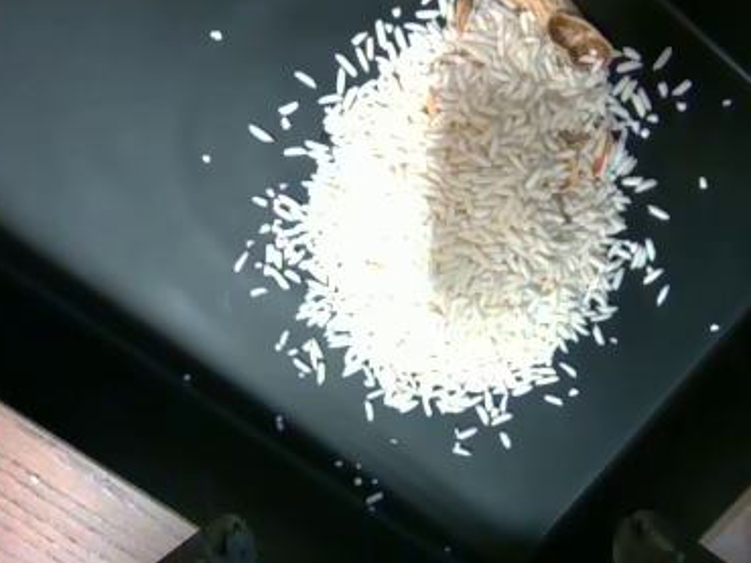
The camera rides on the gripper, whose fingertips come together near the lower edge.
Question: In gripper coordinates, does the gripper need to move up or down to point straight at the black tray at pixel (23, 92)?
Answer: up

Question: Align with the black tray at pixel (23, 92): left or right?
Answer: left

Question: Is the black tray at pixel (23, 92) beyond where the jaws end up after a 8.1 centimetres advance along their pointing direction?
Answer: yes

